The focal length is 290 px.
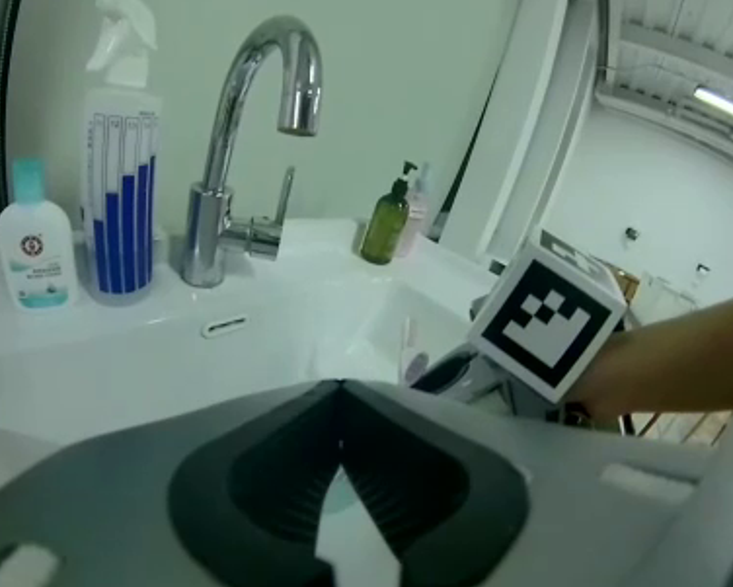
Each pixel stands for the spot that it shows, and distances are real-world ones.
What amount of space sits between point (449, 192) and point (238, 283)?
1277 millimetres

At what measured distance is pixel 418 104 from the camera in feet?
2.61

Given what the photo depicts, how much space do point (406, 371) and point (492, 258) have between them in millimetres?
1312

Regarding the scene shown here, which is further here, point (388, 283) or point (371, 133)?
point (371, 133)

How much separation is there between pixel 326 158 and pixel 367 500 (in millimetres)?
693

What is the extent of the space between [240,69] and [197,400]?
335 mm

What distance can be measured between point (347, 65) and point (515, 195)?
6.157ft

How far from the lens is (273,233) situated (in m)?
0.29

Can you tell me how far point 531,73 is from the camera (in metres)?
1.01

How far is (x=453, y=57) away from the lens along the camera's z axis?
0.79 m

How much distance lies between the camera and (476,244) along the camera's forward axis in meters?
1.41

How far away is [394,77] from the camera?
2.154 ft

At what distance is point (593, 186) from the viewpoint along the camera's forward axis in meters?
2.77

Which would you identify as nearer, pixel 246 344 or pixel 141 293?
pixel 141 293

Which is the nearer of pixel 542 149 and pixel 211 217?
pixel 211 217

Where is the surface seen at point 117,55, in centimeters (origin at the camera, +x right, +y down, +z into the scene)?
(-16.3, -14.9, 11.3)

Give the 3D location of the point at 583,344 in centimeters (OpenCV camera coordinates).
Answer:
(11.3, 3.0, 13.8)

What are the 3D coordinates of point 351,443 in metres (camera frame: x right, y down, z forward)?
(-0.005, 0.056, 0.107)

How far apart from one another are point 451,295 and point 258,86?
1.686 feet

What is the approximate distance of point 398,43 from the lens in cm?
59.4

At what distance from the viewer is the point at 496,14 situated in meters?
0.82

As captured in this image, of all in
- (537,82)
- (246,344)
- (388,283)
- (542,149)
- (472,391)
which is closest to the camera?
(472,391)

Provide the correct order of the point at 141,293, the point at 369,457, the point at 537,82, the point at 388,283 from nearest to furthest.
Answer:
the point at 369,457 → the point at 141,293 → the point at 388,283 → the point at 537,82
